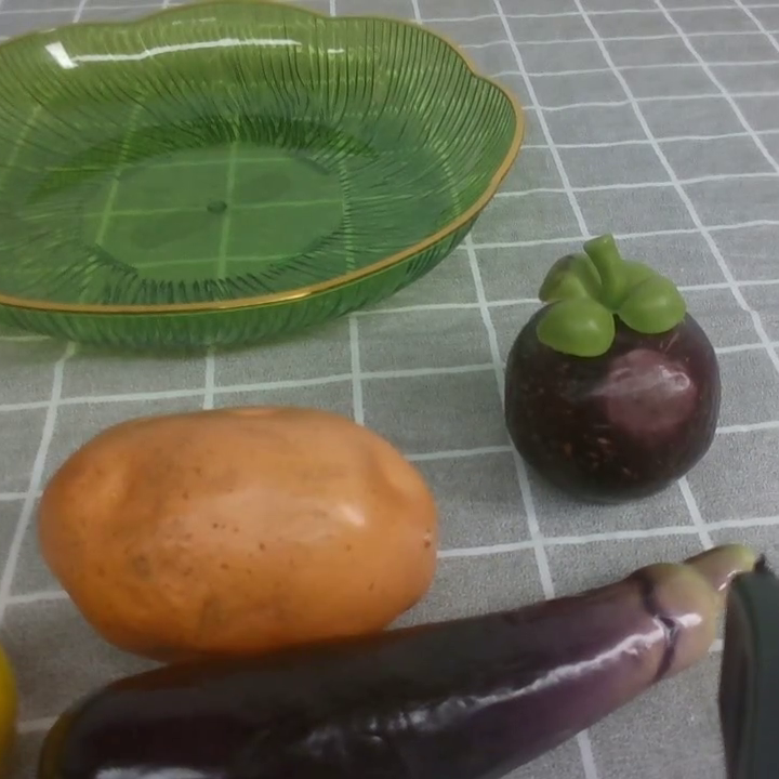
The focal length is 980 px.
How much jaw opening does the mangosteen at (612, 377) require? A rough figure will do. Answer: 6 cm
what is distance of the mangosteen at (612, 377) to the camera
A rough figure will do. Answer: 25 cm
